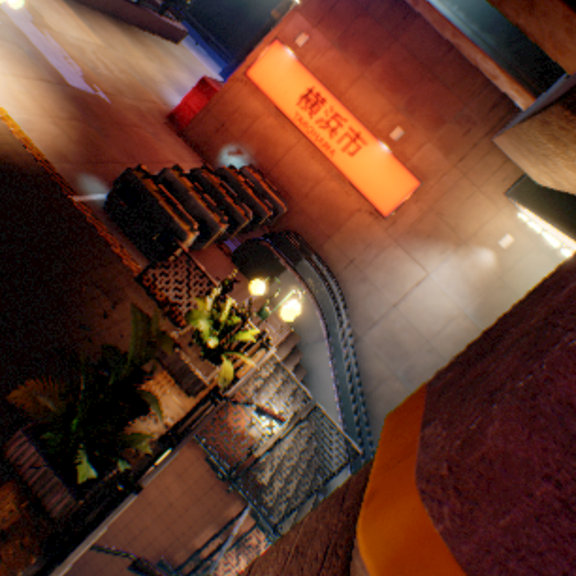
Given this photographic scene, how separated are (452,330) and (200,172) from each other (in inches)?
367

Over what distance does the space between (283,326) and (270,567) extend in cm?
1205

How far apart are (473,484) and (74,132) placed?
14170mm

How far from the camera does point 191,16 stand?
1725 inches

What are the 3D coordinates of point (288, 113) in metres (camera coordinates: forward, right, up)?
(19.06, 0.04, 5.77)

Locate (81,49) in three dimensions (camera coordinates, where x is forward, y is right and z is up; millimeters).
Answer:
(18964, -6850, 7930)

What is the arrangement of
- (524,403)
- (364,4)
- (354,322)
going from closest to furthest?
(524,403), (364,4), (354,322)

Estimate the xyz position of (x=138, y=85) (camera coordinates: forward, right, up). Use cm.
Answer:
(2076, -539, 733)

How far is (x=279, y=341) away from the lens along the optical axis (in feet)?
48.7

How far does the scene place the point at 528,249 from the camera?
18.2m

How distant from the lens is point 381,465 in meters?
2.93

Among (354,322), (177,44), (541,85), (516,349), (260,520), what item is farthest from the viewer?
(177,44)

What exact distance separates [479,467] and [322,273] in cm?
1560

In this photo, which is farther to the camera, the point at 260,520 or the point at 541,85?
the point at 260,520

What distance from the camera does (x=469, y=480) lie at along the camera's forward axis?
2.30 m

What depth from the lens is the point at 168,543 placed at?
43.9 ft

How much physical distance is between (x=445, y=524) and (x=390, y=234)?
56.8 ft

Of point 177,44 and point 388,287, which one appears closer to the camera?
point 388,287

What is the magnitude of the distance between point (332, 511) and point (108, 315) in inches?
310

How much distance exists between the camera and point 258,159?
1985 cm

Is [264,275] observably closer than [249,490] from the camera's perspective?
No

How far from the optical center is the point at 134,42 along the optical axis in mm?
24676

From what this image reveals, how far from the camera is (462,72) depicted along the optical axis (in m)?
17.6
